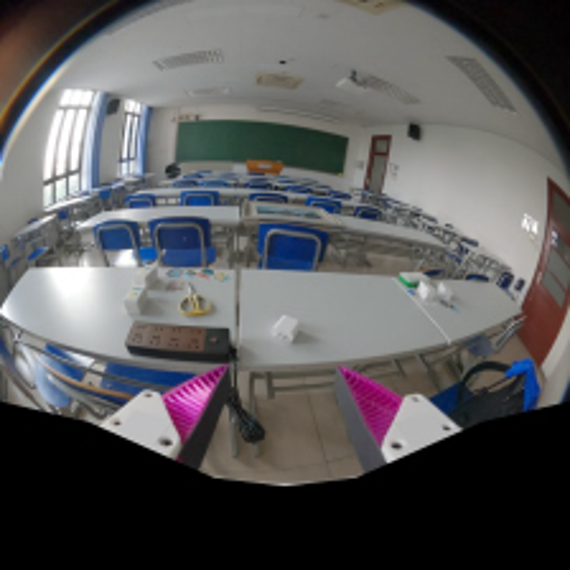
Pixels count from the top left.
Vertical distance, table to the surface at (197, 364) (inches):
0.0
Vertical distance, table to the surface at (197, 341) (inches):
1.2
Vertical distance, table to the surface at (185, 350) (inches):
1.2
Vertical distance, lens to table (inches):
14.0
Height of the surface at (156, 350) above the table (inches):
0.9
